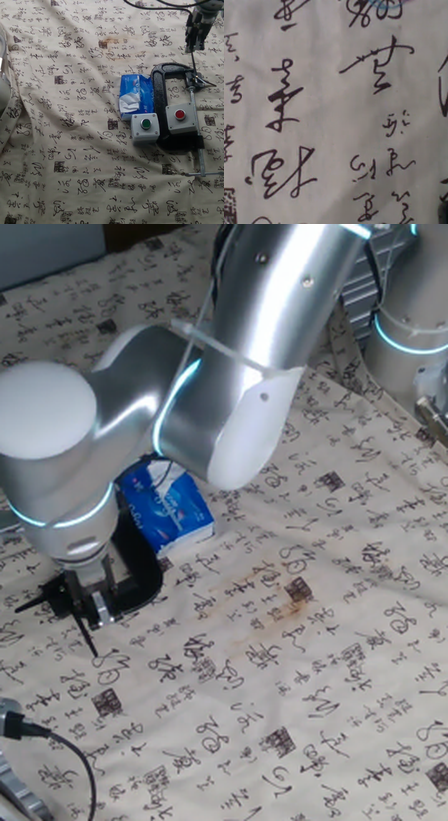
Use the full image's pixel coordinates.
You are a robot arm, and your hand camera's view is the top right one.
Prompt: Work out how far the surface at (320, 167) is from the camera's viewpoint. Round it. Reply in plain English.
Response: Approximately 12 inches.

Prompt: Distance of the surface at (289, 102) from the lens? Round it. Reply in plain English.
Response: Roughly 12 inches.

Prompt: Taking depth into account, what's the distance between the surface at (326, 104) and the surface at (289, 102)? Round it. Reply in plain English.
Response: About 1 inch.

Prompt: Estimate the true distance between the surface at (428, 142) and the surface at (380, 59). Round it. Reply in plain English.
Response: About 2 inches apart.

